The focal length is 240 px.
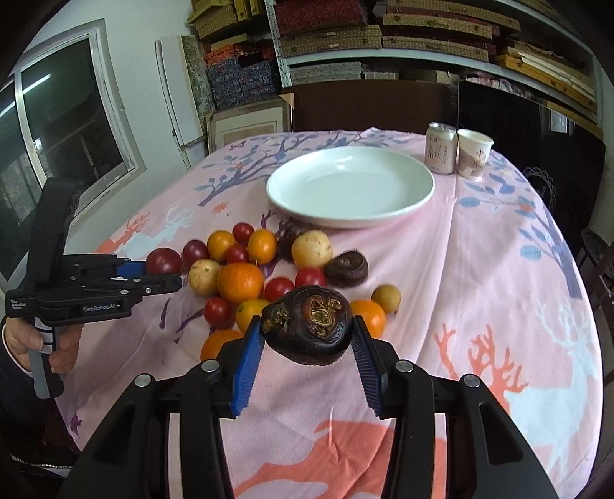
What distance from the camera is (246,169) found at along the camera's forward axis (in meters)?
0.505

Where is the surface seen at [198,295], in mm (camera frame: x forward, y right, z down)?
(254, -129, 40)

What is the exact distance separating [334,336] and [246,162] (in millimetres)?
547

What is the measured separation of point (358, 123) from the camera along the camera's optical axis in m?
1.048

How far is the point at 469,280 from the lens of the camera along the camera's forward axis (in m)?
0.203

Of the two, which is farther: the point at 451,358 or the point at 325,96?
the point at 325,96

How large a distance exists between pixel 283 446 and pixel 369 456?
2.44 inches

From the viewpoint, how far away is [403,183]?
34.4cm

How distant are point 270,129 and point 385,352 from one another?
1.376 meters

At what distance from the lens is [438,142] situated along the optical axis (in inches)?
13.30

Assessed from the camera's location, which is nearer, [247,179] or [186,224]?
[186,224]

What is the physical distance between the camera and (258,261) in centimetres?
25.9

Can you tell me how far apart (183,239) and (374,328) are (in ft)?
1.045

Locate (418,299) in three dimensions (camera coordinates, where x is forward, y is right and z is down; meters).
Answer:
(0.205, 0.104, 0.035)

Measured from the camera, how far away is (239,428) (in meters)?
0.143

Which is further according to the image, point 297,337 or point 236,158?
point 236,158

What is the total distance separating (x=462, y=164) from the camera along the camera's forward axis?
345 mm
